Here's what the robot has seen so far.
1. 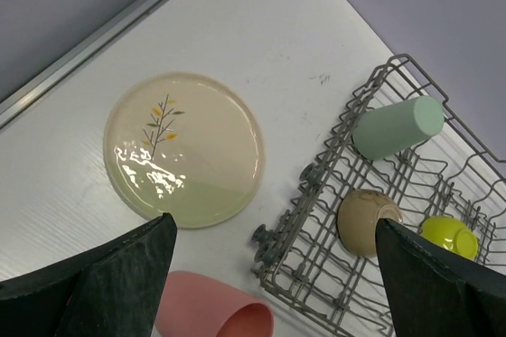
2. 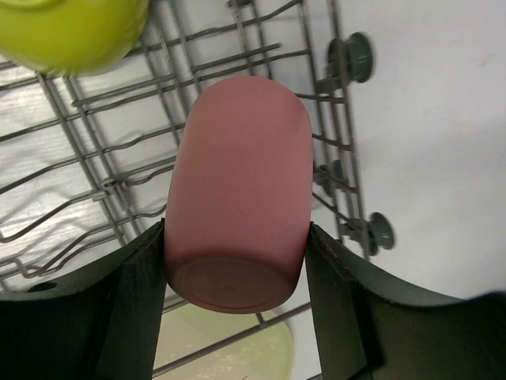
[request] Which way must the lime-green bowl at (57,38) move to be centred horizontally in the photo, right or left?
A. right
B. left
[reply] A
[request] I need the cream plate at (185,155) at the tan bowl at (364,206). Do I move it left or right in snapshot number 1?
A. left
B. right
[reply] B
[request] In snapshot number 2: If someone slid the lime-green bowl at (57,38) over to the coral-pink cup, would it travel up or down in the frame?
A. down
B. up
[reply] A
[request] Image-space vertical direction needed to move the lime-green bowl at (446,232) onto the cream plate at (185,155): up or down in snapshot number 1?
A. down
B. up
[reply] B
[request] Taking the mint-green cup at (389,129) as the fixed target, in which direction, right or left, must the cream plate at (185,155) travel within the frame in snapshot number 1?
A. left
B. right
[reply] B
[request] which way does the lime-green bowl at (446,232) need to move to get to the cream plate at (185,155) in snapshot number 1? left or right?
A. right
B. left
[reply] B
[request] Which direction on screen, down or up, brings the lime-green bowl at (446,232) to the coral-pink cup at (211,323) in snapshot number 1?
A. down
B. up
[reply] A
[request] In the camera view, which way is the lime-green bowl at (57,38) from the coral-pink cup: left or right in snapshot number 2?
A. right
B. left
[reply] B
